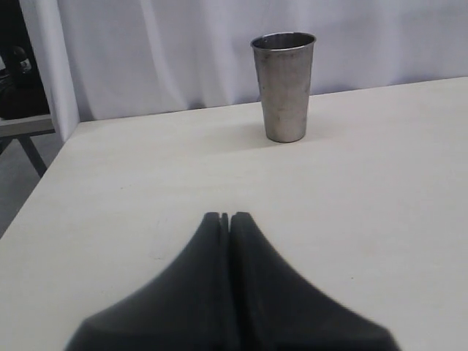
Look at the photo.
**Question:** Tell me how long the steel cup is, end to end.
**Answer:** around 16 centimeters

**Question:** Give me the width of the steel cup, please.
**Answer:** I'd say 7 centimeters.

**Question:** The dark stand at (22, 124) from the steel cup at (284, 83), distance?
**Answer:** Roughly 60 centimeters.

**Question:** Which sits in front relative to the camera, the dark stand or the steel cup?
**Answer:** The steel cup is closest.

